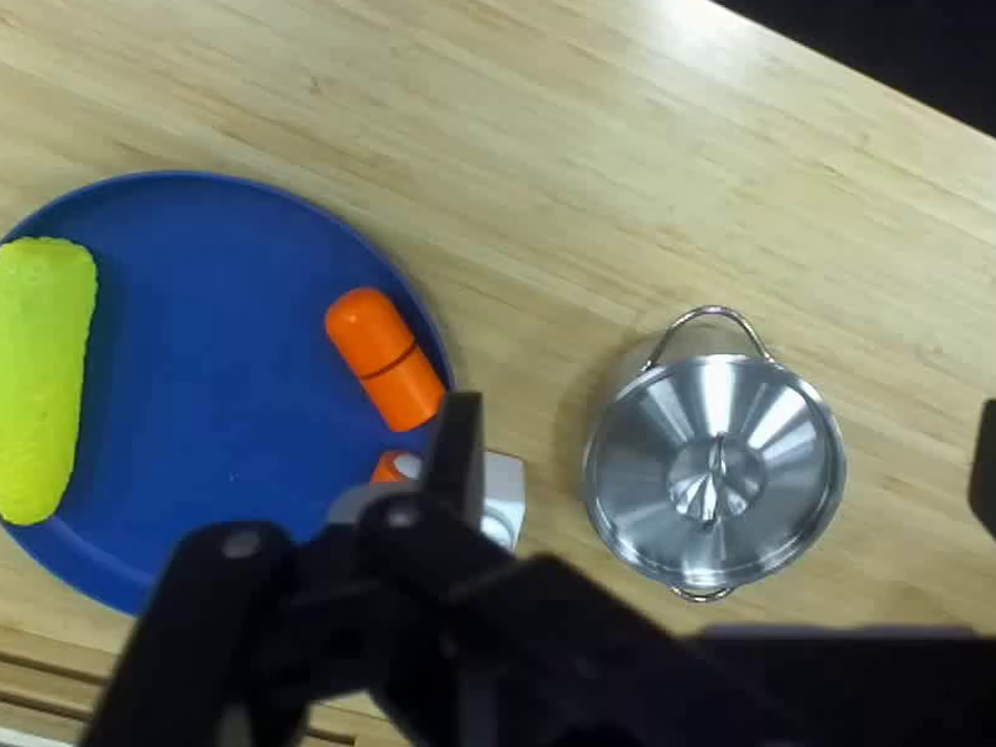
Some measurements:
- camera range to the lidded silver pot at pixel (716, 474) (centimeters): 41.5
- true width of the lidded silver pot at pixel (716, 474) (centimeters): 12.0
